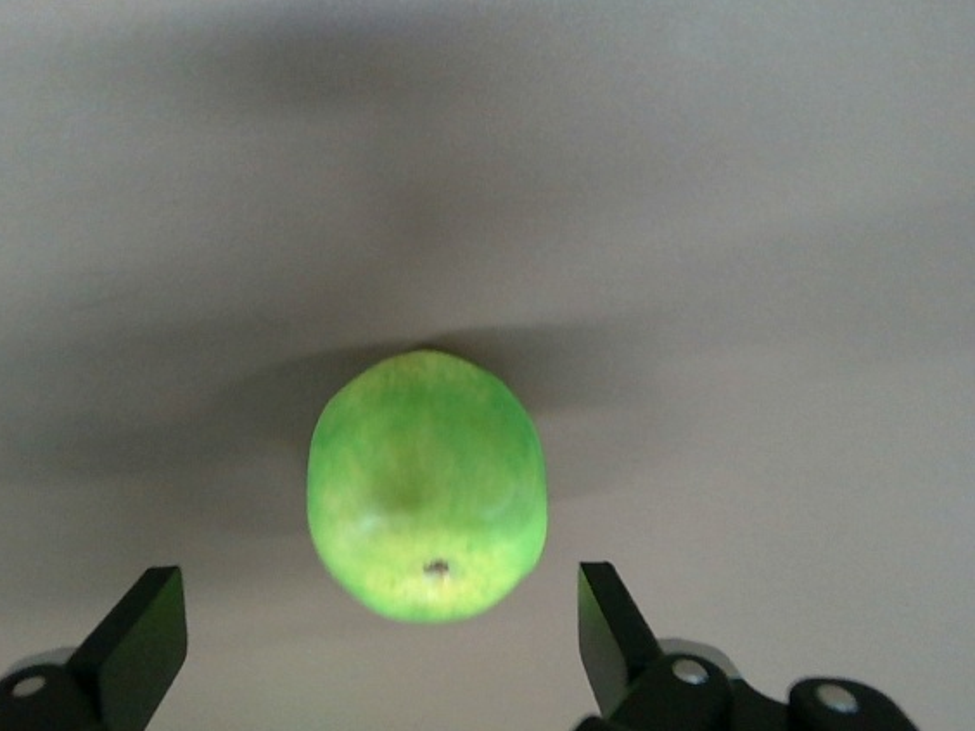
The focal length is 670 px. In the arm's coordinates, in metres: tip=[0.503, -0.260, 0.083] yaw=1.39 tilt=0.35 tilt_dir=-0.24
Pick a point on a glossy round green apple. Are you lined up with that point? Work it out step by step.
Glossy round green apple: at (426, 488)
Spot straight below the gripper: (388, 497)
Gap right in the picture ≈ 0.010 m
Gap up in the picture ≈ 0.002 m
Picture right, in the arm's axes = (cos(yaw), sin(yaw)) = (cos(1.39), sin(1.39)) = (0.180, 0.984)
Picture up, in the arm's axes = (-sin(yaw), cos(yaw)) = (-0.984, 0.180)
Move = gap right · picture right + gap up · picture up = 0.010 · (0.180, 0.984) + 0.002 · (-0.984, 0.180) = (0.000, 0.010) m
Goal = tip + move = (0.503, -0.260) + (0.000, 0.010) = (0.503, -0.250) m
Length of the move = √(0.000² + 0.010²) = 0.010 m
Lined up (within 0.02 m)? 0.010 < 0.02, so yes
